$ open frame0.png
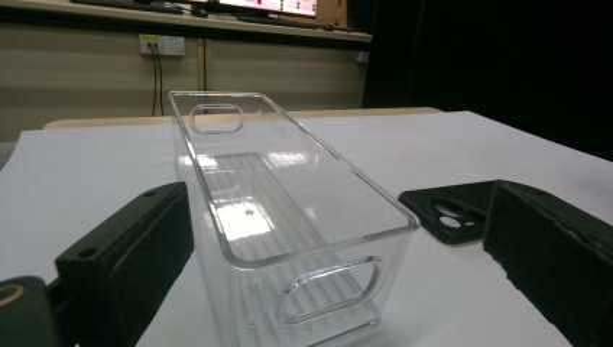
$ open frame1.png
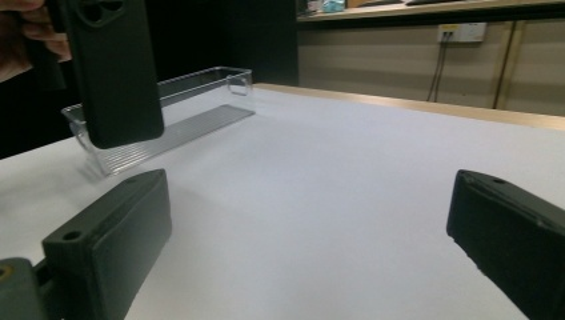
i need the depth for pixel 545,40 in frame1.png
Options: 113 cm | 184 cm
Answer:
113 cm
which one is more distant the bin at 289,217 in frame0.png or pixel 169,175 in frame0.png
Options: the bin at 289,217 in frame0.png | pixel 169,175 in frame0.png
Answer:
pixel 169,175 in frame0.png
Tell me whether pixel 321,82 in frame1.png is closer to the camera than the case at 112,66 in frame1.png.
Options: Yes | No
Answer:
No
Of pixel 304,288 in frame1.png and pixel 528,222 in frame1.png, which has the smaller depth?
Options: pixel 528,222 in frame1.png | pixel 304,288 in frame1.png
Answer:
pixel 528,222 in frame1.png
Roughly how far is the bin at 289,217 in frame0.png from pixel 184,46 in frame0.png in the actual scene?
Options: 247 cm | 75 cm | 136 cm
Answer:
136 cm
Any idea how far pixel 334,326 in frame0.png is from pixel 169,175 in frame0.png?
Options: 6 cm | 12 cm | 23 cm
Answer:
23 cm
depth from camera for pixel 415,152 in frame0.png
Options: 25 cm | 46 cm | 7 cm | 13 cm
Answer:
46 cm
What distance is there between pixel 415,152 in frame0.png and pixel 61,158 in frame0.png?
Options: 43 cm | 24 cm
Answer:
43 cm
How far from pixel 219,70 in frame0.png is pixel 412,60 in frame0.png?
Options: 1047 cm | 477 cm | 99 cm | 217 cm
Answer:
99 cm
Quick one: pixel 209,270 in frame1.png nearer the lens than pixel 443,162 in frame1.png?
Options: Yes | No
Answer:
Yes
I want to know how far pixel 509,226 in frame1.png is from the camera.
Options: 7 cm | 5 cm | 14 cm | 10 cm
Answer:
7 cm
